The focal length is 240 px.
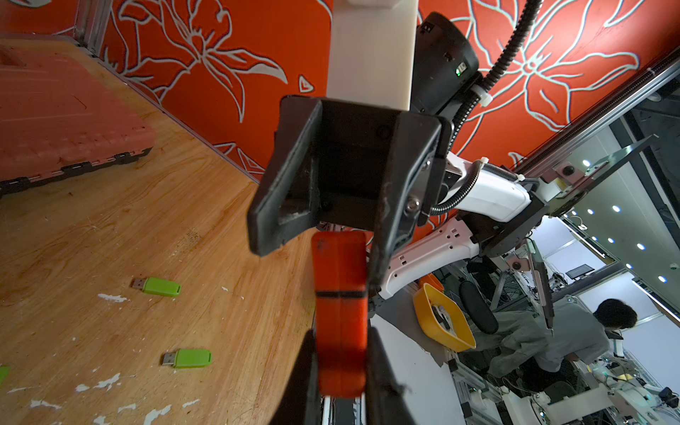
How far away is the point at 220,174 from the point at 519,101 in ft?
2.469

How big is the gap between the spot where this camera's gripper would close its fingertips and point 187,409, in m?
0.322

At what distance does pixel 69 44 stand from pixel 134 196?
0.400 meters

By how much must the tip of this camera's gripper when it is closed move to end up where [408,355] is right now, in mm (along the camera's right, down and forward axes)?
(172, 321, 537)

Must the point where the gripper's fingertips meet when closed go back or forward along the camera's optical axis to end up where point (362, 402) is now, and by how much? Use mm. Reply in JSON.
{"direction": "back", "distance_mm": 33}

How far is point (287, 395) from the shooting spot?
0.064 metres

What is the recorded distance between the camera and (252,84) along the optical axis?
606 mm

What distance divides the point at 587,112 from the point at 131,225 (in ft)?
3.255

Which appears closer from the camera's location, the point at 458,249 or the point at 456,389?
the point at 458,249

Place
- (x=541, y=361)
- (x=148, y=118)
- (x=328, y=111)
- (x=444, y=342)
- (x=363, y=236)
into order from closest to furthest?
(x=363, y=236) < (x=328, y=111) < (x=148, y=118) < (x=444, y=342) < (x=541, y=361)

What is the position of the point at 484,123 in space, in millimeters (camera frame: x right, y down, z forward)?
(366, -200, 621)

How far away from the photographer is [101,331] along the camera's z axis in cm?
27.7

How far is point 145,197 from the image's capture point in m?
0.410

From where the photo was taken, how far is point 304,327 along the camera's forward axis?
46.9 cm

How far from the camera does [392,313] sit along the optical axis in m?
0.703

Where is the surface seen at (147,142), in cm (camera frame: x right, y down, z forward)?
(-35.5, -10.6, 42.8)

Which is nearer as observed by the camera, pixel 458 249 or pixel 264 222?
pixel 264 222

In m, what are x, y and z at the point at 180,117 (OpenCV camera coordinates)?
(-0.452, -0.227, 0.655)

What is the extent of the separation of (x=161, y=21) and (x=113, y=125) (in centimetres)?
32.8

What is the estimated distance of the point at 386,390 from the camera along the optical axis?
0.208 ft

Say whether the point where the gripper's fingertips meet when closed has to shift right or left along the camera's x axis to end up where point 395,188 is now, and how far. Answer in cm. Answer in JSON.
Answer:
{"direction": "right", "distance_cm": 2.2}

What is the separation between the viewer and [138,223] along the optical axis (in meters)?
0.377

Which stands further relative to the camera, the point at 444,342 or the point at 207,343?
the point at 444,342

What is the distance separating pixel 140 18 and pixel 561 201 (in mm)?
1055

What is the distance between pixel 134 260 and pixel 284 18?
1.759 ft

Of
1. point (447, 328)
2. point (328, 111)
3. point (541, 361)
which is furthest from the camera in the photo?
point (541, 361)

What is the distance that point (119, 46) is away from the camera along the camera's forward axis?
58.0cm
